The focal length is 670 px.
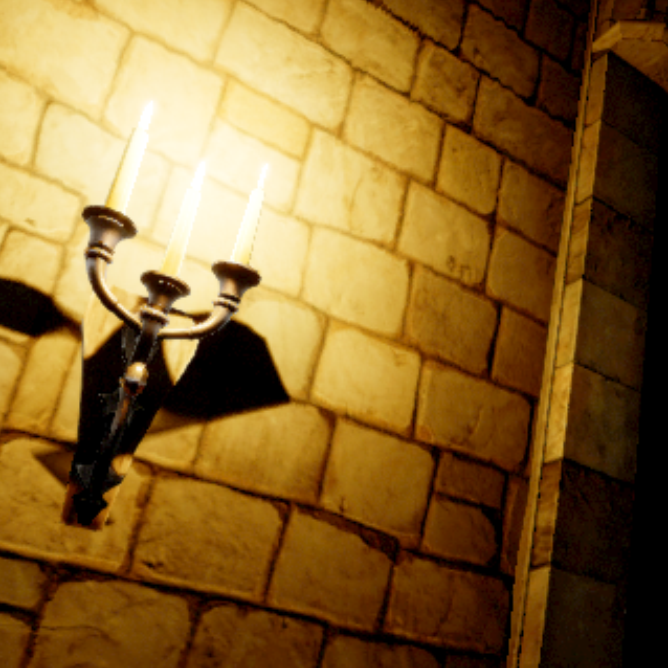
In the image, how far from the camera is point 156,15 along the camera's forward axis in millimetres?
2134

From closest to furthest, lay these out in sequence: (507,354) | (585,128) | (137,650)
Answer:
(137,650) < (507,354) < (585,128)

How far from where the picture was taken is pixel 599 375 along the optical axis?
8.05 ft

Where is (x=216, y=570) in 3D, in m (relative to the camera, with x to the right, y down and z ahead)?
(-0.31, 0.64, 1.74)

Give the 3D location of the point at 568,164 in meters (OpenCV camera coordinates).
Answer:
(0.96, -0.67, 2.83)

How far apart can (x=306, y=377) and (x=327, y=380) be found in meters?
0.07

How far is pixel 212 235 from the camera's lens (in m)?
2.01

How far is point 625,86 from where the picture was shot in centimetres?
297

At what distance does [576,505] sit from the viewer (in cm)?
224

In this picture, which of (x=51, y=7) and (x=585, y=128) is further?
(x=585, y=128)

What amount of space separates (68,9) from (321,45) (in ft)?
2.64

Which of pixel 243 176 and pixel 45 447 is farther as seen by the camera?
pixel 243 176

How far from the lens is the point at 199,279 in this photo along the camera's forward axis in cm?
196

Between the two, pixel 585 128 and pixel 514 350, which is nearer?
pixel 514 350

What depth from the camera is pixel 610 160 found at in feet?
9.19

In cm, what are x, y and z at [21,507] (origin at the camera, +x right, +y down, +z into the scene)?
(-75, 42, 158)

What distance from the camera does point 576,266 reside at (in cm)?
258

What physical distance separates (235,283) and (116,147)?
0.55 metres

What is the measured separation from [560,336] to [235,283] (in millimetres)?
1319

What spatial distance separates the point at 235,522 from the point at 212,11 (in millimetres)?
1580

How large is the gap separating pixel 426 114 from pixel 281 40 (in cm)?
57

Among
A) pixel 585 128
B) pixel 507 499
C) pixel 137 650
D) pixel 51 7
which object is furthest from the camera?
pixel 585 128

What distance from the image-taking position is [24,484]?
1.60m
